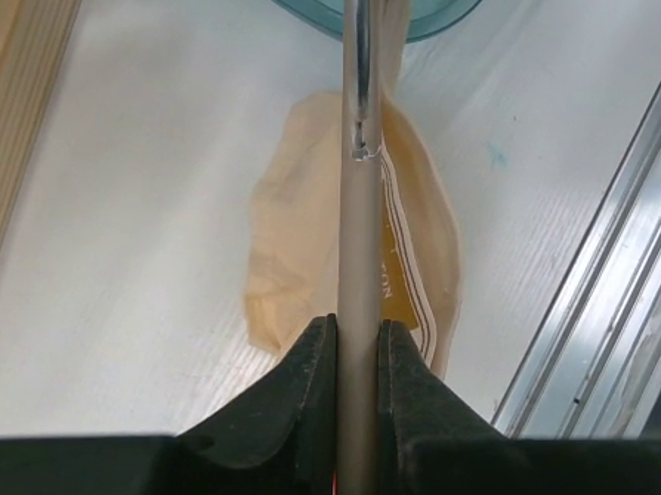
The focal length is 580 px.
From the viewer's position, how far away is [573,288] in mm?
372

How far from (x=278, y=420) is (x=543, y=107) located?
1.206ft

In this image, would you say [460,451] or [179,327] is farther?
[179,327]

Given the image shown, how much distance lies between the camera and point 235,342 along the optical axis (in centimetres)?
38.2

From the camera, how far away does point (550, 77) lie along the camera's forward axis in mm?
395

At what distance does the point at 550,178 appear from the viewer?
0.384 meters

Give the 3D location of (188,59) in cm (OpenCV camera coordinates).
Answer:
(-9.7, -13.0, 41.5)

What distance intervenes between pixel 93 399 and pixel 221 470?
0.377 m

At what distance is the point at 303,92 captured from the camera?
0.406 metres

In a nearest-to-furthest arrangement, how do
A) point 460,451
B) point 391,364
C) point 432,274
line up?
1. point 460,451
2. point 391,364
3. point 432,274

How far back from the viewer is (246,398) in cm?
9.3

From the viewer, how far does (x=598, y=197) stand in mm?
380

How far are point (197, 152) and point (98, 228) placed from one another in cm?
8.2

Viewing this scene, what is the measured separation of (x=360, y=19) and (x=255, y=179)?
0.257m

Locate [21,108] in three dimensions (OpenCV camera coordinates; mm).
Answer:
(-198, -89, 392)

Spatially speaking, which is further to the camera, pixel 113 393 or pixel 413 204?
pixel 113 393

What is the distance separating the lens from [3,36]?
367 mm

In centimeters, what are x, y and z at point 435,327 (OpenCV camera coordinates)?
(3.6, 2.7, 19.6)

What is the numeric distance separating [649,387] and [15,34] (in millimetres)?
457

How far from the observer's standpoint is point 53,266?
15.65 inches

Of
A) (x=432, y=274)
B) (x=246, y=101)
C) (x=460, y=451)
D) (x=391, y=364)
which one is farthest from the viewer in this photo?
(x=246, y=101)

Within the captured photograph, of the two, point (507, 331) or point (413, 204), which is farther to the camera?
point (507, 331)

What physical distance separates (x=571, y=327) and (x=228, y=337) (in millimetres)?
226
